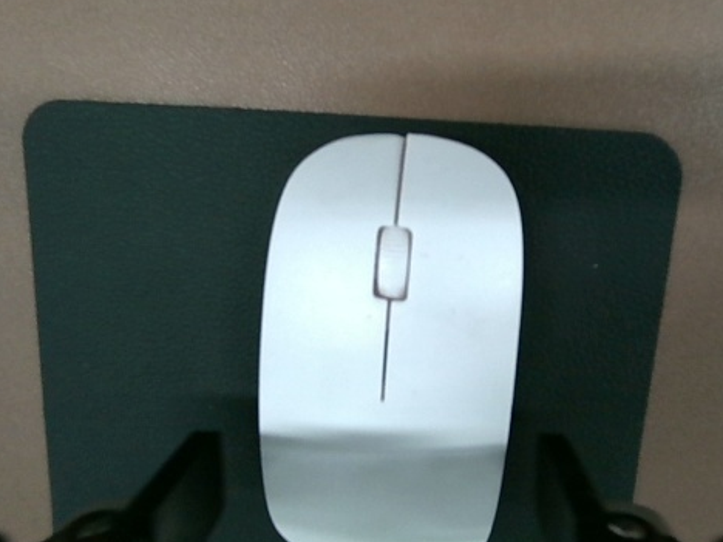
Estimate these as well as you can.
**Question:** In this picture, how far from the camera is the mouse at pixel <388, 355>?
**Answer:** Roughly 13.5 cm.

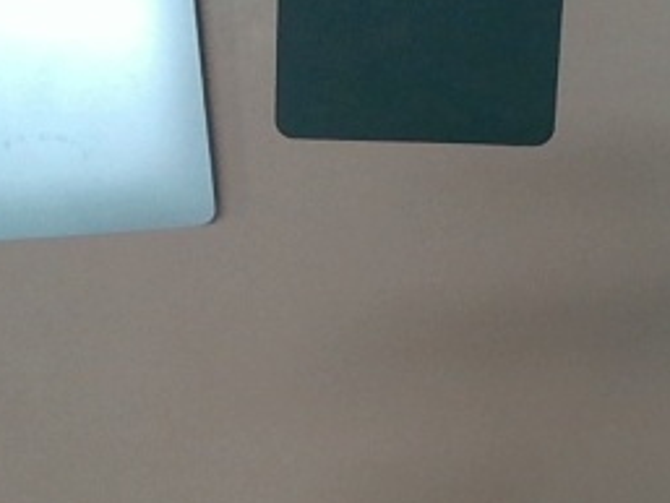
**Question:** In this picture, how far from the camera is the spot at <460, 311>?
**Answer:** Roughly 62.4 cm.

